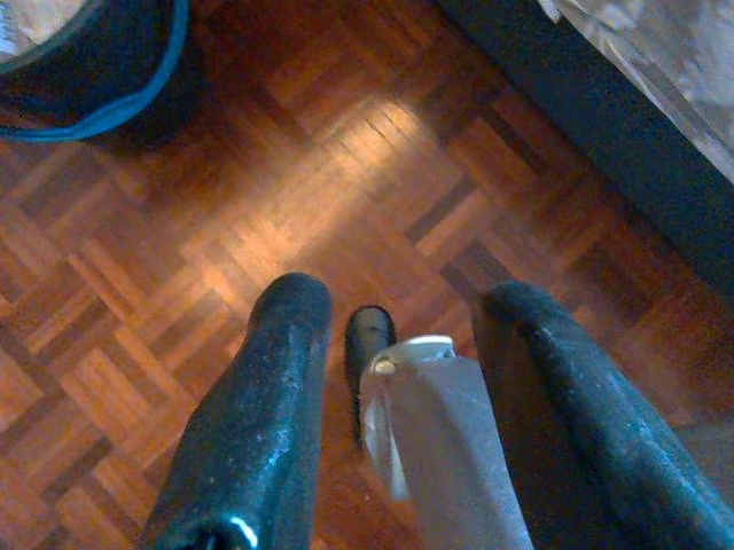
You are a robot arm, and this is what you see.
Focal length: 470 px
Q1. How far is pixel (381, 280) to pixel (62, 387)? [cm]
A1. approx. 48.9 centimeters

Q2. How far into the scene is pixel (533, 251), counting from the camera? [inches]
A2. approx. 26.2 inches

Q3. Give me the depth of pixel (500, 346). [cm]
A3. approx. 8.9 centimeters

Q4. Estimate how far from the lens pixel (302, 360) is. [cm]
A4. approx. 6.9 centimeters

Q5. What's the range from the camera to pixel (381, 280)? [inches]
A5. approx. 26.4 inches

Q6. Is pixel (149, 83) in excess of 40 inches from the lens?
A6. no

